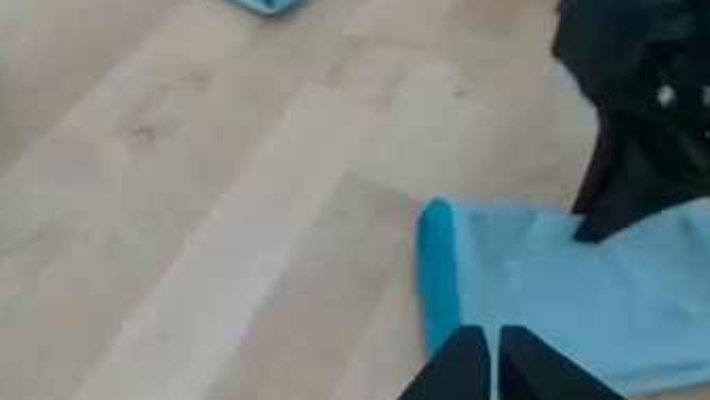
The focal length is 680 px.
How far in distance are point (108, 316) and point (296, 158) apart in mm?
125

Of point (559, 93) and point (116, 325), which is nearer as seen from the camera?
point (116, 325)

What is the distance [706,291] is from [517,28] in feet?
0.741

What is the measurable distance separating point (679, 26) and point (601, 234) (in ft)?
0.406

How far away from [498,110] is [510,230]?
10.6 centimetres

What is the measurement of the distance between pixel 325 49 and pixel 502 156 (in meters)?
0.129

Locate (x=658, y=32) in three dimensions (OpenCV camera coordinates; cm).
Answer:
(11.1, -6.1, 24.2)

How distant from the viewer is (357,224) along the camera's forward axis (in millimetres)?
355

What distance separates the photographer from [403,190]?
37.2 cm

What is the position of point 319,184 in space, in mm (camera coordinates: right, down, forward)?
(-18, -8, 367)

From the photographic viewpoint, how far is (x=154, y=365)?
29.5 centimetres

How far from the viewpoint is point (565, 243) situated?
347mm

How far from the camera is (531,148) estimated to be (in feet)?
1.337

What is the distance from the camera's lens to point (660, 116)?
0.886 feet

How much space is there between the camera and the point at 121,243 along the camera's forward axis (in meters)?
0.330

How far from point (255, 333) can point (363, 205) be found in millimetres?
92

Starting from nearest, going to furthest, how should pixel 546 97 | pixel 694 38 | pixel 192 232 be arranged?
pixel 694 38 → pixel 192 232 → pixel 546 97

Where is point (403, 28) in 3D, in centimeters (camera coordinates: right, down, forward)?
(3.3, -11.3, 45.7)

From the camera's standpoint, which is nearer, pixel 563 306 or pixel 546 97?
pixel 563 306

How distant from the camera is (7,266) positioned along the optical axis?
0.315m

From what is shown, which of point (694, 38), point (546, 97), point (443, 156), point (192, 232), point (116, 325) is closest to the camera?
point (694, 38)

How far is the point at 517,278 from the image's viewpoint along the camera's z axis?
33.6 cm
